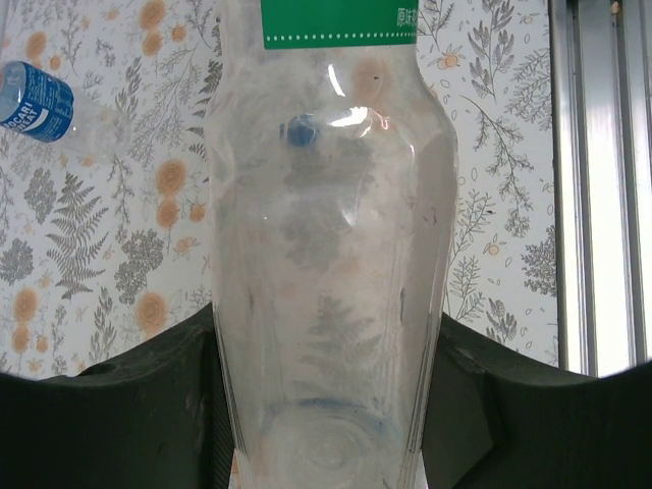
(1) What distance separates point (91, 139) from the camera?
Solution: Approximately 43.9 cm.
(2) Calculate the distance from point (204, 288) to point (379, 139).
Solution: Approximately 35.9 cm.
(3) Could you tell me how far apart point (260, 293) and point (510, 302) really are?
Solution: Approximately 27.8 cm.
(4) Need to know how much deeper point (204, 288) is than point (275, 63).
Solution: Approximately 33.2 cm.
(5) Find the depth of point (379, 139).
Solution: Approximately 7.4 cm.
